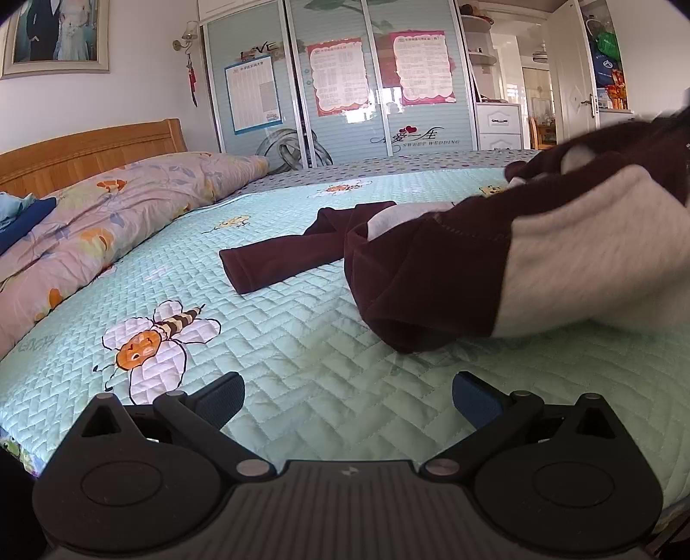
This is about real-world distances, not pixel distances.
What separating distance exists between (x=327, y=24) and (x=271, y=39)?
0.479m

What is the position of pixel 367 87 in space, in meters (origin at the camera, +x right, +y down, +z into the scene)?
(0.144, -1.668, 2.168)

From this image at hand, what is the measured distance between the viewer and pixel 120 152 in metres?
1.229

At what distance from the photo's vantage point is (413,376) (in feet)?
0.588

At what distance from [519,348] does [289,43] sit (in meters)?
2.853

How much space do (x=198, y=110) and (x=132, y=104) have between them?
734 millimetres

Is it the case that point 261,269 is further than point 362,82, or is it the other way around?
point 362,82

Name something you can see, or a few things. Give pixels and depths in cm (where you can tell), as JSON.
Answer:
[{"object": "bed", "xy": [302, 345], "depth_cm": 22.8}, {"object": "wardrobe", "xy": [337, 85], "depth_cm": 217.9}, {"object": "floral duvet", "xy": [108, 219], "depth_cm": 58.8}, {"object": "maroon-and-white sweatshirt", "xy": [495, 259]}]

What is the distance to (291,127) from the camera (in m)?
2.357

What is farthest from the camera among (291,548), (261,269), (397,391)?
(261,269)

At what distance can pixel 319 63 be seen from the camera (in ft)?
6.867

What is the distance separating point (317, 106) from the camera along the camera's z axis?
2271 millimetres

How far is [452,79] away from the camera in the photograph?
6.761 ft

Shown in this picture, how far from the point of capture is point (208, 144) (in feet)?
7.492

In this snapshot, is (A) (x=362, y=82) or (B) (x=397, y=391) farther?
(A) (x=362, y=82)

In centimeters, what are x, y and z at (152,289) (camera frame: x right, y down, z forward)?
(-27.3, -1.1, 39.0)

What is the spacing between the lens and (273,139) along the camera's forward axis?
241.2 centimetres

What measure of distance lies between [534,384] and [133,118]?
2278mm
